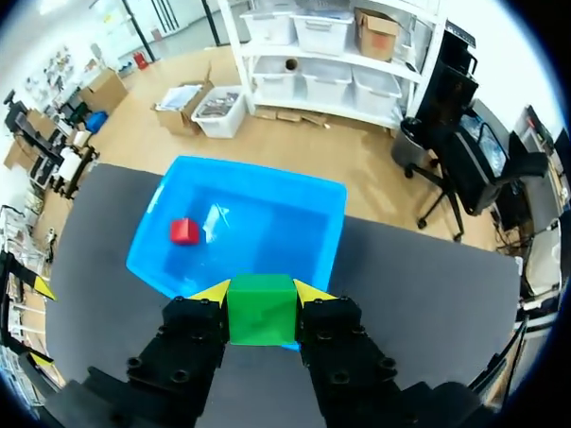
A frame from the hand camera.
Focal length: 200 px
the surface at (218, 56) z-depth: 191.4 cm.
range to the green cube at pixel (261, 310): 9.0 cm.
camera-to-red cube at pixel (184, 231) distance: 23.5 cm.
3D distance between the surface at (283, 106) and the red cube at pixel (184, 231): 125.3 cm.
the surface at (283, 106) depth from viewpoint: 122.5 cm.
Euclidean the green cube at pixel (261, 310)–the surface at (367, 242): 19.9 cm.
